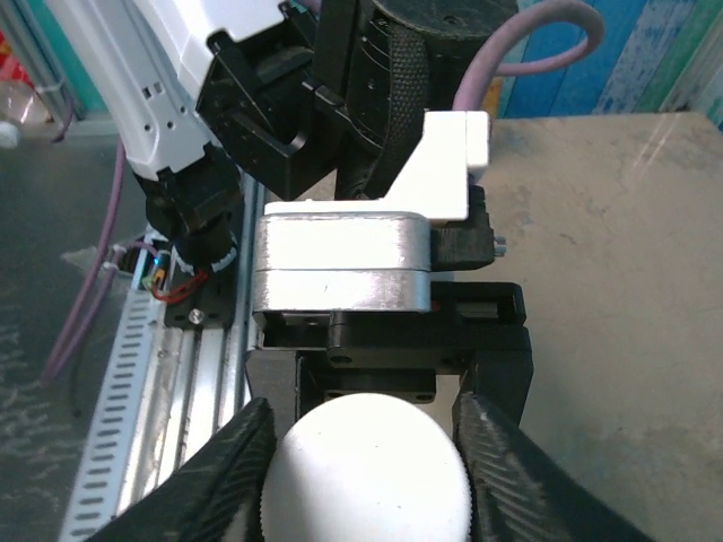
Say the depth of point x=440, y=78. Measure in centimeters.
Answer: 15.5
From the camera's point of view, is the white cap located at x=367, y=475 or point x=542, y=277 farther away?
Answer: point x=542, y=277
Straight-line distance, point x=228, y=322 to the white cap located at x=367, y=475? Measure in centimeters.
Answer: 40.9
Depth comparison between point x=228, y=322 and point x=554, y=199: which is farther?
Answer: point x=554, y=199
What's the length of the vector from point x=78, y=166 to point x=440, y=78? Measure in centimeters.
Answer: 63.1
